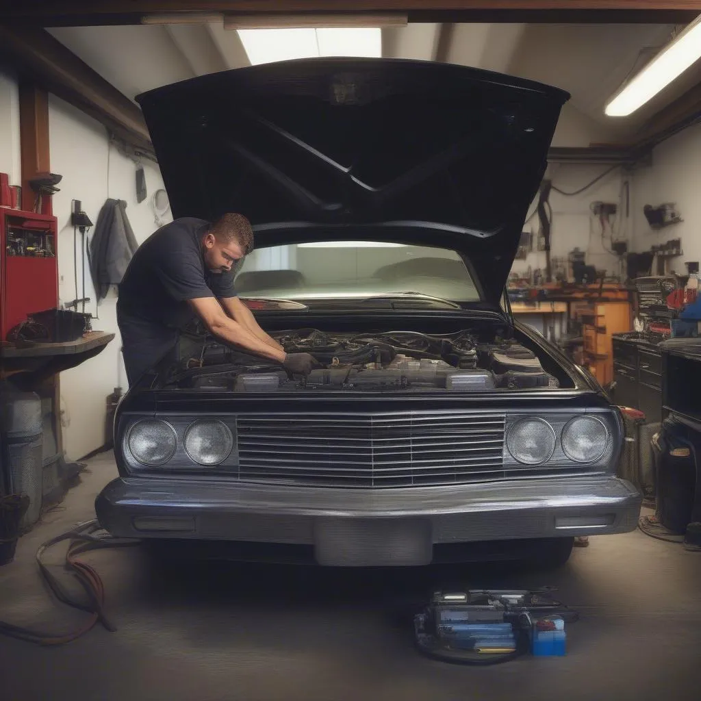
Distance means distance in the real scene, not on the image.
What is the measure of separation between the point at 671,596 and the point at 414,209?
1.79 meters

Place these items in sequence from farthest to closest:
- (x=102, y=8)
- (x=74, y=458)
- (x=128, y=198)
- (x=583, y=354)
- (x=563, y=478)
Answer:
(x=583, y=354), (x=128, y=198), (x=74, y=458), (x=102, y=8), (x=563, y=478)

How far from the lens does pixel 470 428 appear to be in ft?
6.96

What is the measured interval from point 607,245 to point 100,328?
5999mm

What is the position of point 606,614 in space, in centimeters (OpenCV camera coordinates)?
(84, 87, 238)

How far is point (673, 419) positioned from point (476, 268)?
1.13 metres

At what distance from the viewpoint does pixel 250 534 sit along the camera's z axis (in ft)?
6.57

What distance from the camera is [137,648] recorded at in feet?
7.03

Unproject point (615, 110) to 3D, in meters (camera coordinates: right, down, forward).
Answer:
(2.13, -1.92, 5.79)

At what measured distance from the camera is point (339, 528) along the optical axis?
197cm

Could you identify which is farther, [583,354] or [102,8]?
[583,354]

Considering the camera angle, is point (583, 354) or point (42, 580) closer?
point (42, 580)

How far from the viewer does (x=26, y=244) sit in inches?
149

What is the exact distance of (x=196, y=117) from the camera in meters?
2.65

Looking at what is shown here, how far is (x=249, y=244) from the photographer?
304 cm

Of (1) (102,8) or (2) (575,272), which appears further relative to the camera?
(2) (575,272)

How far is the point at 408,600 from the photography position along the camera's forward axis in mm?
2467

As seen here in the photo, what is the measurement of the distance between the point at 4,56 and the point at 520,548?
3806 millimetres

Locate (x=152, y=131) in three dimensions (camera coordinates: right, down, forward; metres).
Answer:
(-0.74, -0.82, 2.70)

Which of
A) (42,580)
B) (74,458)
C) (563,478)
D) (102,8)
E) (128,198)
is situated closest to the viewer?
(563,478)

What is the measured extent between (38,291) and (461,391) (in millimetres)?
2683

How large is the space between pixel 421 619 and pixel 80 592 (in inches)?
49.6

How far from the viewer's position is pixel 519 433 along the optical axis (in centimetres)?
215
